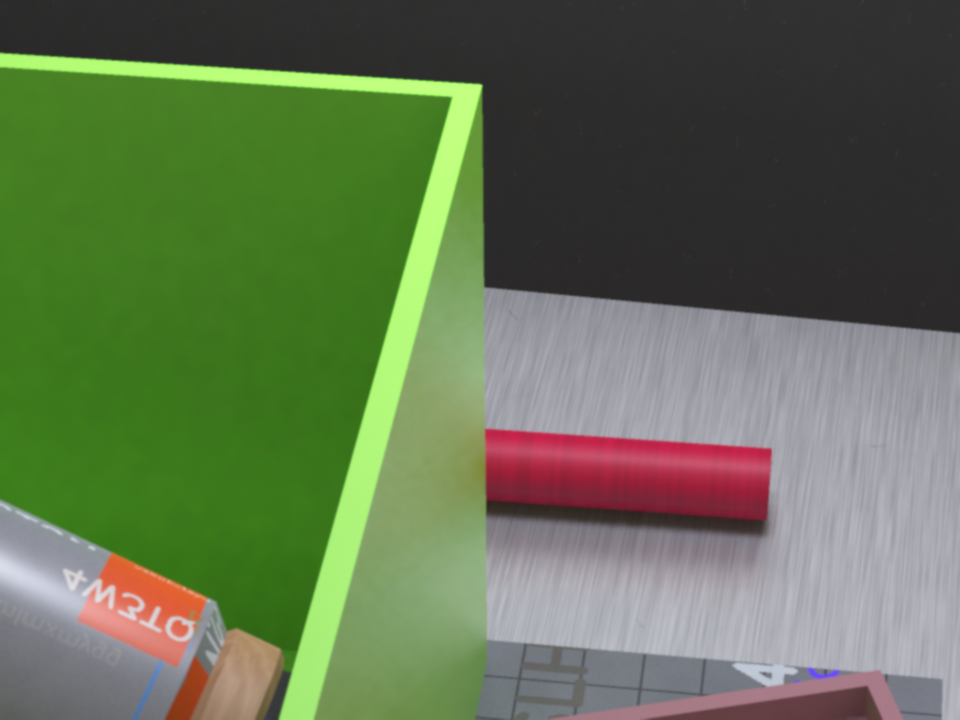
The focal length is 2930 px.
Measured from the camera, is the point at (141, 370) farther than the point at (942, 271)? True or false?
false
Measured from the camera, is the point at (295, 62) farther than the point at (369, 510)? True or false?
true
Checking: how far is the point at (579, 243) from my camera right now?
Roughly 1.28 m.
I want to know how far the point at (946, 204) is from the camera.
1.24 m, roughly.
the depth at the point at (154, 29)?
Roughly 1.26 m.
